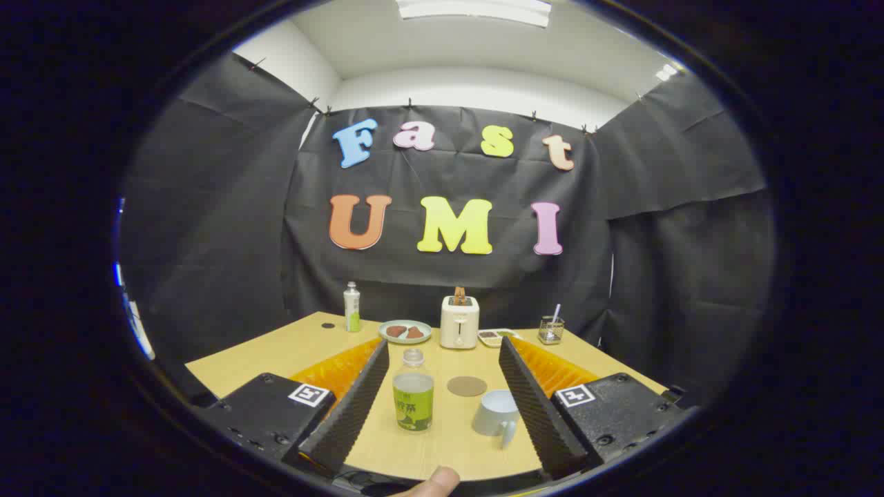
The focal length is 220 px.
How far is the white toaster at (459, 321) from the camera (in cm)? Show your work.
Actual size: about 12.1 cm
Opposite edges: (441, 321), (479, 323)
Apparent size = sqrt((479 - 441)^2 + (323 - 321)^2) = 38 px
Distance from the camera = focal length * actual size / apparent size = 220 * 12.1 / 38 = 70.1 cm
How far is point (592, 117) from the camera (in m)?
1.085
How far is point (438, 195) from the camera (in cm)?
102.9
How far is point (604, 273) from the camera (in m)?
1.001
